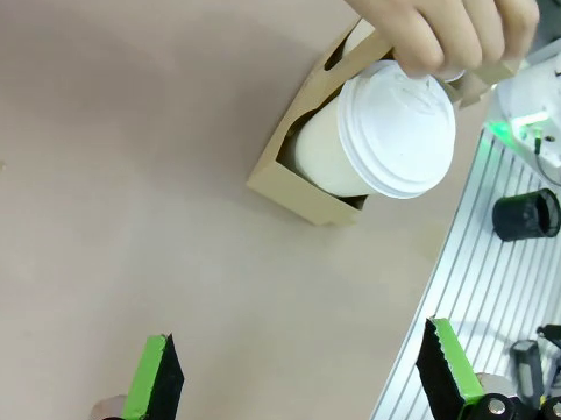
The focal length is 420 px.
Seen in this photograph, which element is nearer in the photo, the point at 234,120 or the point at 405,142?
the point at 405,142

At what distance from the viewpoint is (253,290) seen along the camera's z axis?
1.273 feet

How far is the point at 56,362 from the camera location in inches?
12.62

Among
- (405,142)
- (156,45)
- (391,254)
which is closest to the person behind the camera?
(405,142)

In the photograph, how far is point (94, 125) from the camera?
0.365 m

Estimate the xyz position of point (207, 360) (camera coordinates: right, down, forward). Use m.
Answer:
(-0.066, 0.136, 0.365)

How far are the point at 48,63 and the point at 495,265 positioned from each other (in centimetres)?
72.1

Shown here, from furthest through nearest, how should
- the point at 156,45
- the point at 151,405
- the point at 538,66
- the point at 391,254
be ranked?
the point at 538,66 → the point at 391,254 → the point at 156,45 → the point at 151,405

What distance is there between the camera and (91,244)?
1.142 ft

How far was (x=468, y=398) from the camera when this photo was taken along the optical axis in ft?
0.307

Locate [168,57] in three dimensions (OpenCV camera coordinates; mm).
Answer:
(-112, -154, 397)

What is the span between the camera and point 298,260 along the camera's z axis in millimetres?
407

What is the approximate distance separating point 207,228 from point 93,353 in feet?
0.508

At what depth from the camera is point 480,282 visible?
65.4 cm

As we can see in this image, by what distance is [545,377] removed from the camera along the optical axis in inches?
26.69

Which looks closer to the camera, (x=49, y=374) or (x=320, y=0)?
(x=49, y=374)

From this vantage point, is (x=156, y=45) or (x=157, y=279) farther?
(x=156, y=45)

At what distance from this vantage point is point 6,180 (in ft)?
1.083

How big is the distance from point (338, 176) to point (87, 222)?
8.73 inches

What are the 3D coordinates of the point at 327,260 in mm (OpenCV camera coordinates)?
(47, 50, 417)

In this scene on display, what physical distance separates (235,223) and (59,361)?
0.207 metres

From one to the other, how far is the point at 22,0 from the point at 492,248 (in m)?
0.776

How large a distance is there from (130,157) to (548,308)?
2.559 feet
